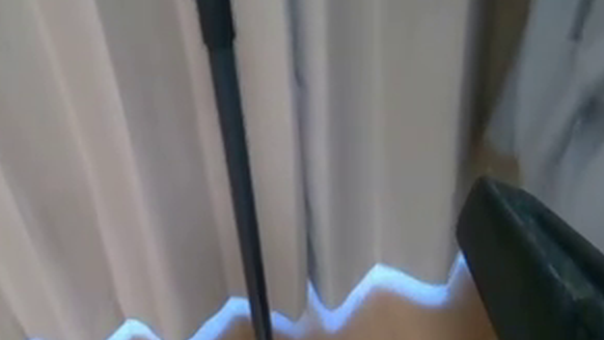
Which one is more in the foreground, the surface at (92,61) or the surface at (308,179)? the surface at (92,61)
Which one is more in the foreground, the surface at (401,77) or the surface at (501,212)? the surface at (501,212)
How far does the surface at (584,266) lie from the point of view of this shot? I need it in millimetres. 143 mm
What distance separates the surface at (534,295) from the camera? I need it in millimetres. 145 mm
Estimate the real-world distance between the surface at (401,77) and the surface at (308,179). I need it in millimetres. 173 mm
